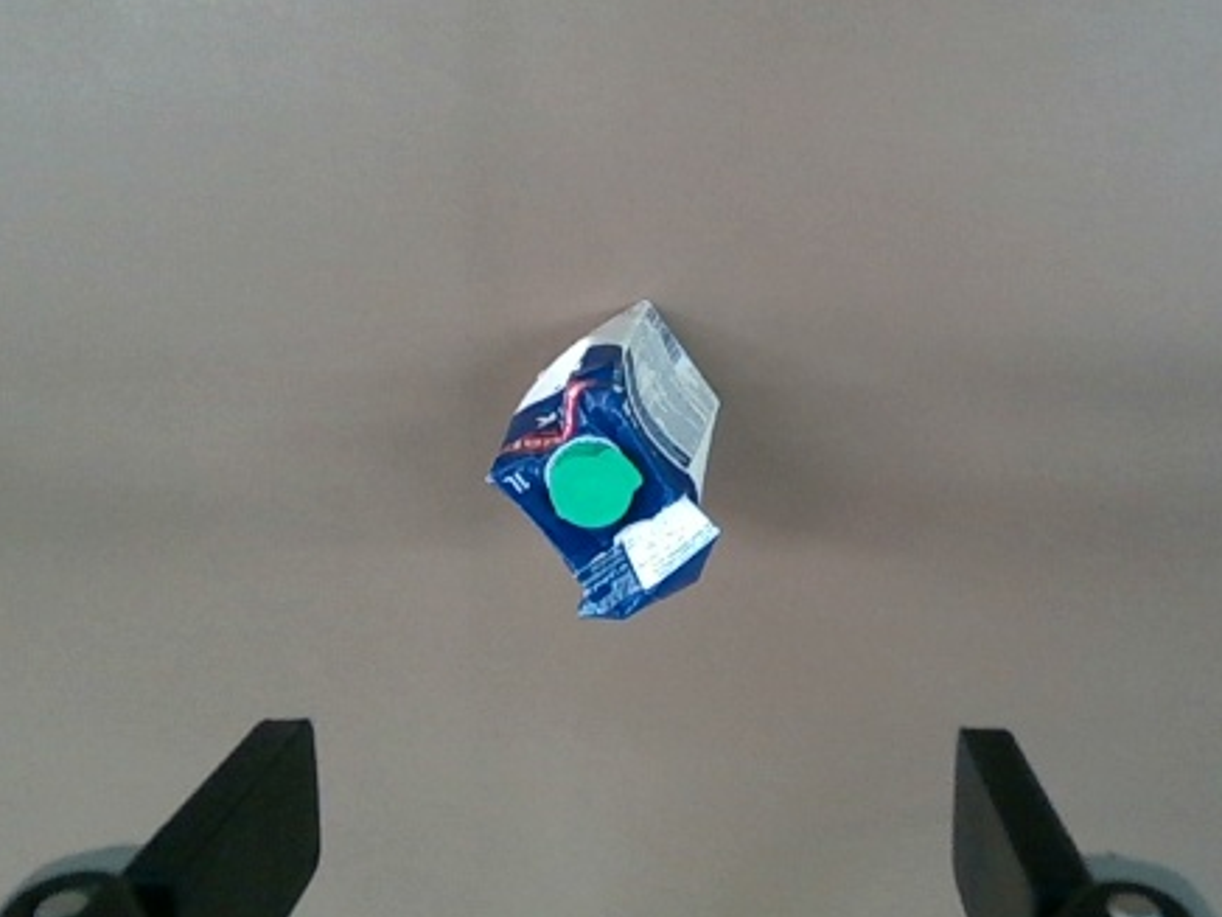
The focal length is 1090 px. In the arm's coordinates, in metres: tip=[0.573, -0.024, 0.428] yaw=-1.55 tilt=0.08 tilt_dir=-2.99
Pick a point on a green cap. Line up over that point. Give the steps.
Green cap: at (589, 480)
Going straight down, the gripper lands at: (682, 321)
Gap right in the image ≈ -0.032 m
Gap up in the image ≈ -0.029 m
Image right, in the arm's axes = (cos(yaw), sin(yaw)) = (cos(-1.55), sin(-1.55)) = (0.021, -1.000)
Image up, in the arm's axes = (-sin(yaw), cos(yaw)) = (1.000, 0.021)
Move = gap right × image right + gap up × image up = -0.032 × (0.021, -1.000) + (-0.029) × (1.000, 0.021) = (-0.030, 0.031) m
New position = tip + move = (0.573, -0.024) + (-0.030, 0.031) = (0.543, 0.007) m
Length of the move = √((-0.030)² + 0.031²) = 0.043 m
Lined up before the move (within 0.02 m)? 0.043 ≥ 0.02, so no
